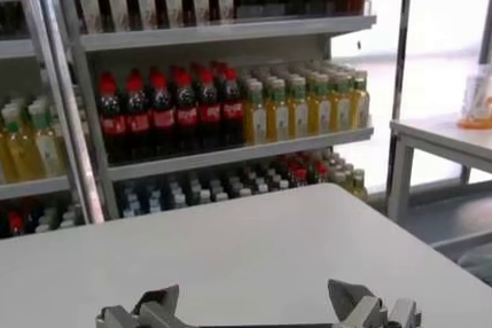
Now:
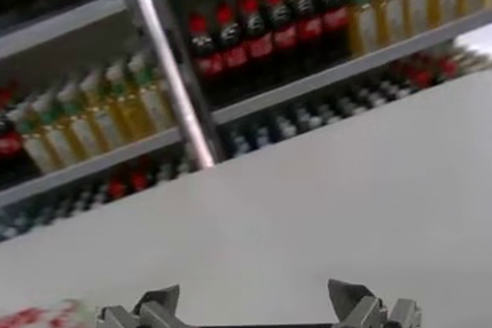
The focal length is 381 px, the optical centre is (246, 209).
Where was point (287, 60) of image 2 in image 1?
[186, 135]
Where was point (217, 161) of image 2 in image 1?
[103, 215]
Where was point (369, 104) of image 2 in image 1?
[255, 187]
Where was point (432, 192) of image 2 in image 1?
[265, 277]
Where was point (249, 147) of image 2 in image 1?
[140, 206]
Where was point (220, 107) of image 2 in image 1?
[118, 165]
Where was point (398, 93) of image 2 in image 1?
[281, 182]
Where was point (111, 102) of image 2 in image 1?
[1, 138]
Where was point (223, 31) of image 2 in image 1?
[130, 97]
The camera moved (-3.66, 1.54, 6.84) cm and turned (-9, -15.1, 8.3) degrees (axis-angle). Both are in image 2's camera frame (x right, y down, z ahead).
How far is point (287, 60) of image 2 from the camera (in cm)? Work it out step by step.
Match in image 1: (186, 135)
Lens distortion: small
Corrected for the turn = (186, 135) rotated by (9, 15.1, -8.3) degrees = (272, 74)
Shift in x = 272 - 287 = -15 px
Pixels from centre = 272 - 246 = 26 px
Depth = (focal length * move right - pixels from centre * move ahead) / shift = (381 * (-3.66) - 26 * 6.84) / (-15) = (-1394.46 - 177.84) / (-15) = -1572.3 / (-15) = 104.8 cm
